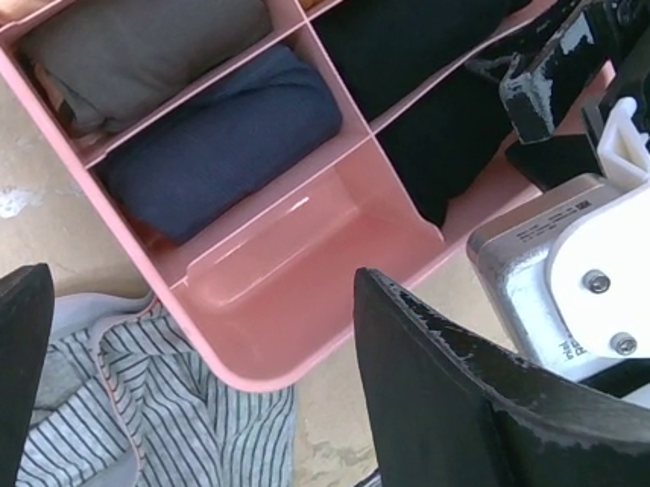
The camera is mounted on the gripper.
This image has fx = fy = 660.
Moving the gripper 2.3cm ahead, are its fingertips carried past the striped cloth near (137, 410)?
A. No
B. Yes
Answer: A.
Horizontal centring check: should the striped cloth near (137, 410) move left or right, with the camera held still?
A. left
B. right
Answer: B.
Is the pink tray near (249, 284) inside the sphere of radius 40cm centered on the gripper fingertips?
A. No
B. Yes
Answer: B.
